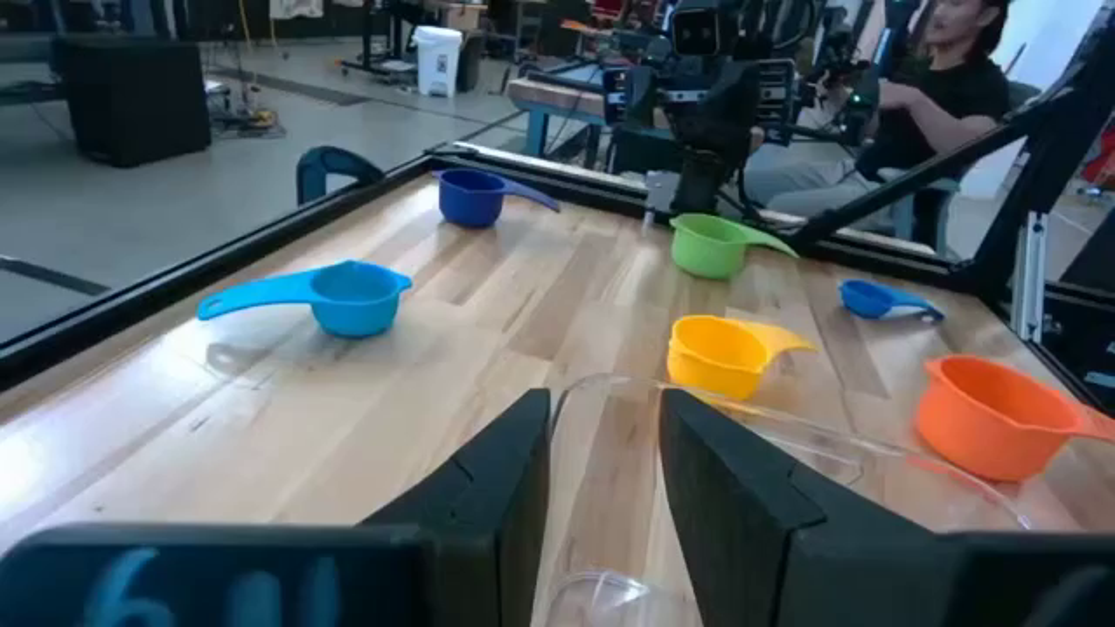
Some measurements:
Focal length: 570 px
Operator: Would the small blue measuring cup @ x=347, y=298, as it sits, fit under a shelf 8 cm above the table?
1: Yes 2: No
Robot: 1
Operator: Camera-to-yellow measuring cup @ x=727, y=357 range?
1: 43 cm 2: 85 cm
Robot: 1
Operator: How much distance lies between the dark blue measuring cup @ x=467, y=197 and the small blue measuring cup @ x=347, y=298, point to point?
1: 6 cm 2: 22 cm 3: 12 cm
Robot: 2
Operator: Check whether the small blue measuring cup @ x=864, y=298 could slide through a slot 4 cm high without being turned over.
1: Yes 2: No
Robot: 1
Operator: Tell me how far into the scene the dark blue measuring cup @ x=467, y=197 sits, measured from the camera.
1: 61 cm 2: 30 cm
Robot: 1
